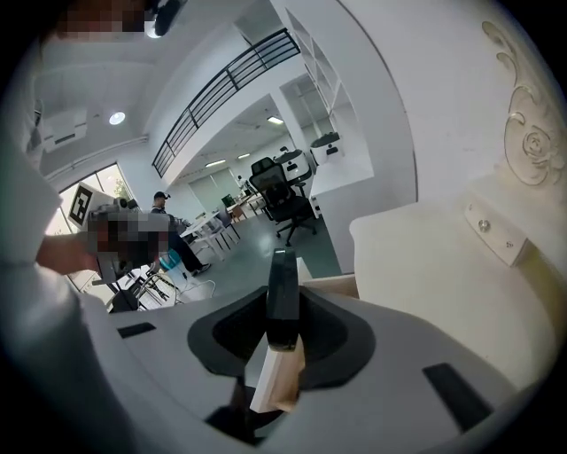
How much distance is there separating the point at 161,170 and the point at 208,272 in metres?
5.01

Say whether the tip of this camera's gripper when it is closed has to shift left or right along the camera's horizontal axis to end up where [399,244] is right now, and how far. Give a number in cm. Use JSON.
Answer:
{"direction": "right", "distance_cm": 27.4}

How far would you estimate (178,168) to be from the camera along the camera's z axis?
12.282 feet

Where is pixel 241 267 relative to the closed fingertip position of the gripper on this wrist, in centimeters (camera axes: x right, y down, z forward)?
(-62.7, 63.4, 185.3)

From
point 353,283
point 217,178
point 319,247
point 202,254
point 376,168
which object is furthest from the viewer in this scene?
point 217,178

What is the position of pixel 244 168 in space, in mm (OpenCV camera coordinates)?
(-1771, -2471, 5800)

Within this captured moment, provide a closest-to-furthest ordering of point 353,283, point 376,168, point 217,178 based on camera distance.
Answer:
point 353,283
point 376,168
point 217,178

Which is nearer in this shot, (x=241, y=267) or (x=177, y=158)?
(x=241, y=267)

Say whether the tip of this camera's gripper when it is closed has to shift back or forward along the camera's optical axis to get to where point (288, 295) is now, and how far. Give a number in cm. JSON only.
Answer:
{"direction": "back", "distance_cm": 2.4}

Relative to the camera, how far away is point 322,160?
185.5 cm

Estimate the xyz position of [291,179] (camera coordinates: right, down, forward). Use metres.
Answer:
(0.149, -0.696, 2.101)

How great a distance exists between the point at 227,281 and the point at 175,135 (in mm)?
4737

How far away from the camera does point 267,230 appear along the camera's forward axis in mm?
2639

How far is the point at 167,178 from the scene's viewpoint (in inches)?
163.21

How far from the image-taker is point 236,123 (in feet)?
9.82

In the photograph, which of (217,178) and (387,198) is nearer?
(387,198)

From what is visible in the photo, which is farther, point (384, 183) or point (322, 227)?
point (322, 227)

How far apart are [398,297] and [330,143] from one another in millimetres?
2028

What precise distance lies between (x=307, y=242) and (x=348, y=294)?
1385mm

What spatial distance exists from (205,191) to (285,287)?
6576 millimetres

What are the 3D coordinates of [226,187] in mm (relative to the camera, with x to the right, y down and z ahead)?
(-2625, -1641, 5888)

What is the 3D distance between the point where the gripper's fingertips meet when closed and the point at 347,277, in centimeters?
29.4

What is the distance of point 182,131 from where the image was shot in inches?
120.63

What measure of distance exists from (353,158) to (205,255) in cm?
356.8

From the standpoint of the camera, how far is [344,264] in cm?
102.3

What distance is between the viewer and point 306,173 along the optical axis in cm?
208.6

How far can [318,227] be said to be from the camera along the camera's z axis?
188.9 cm
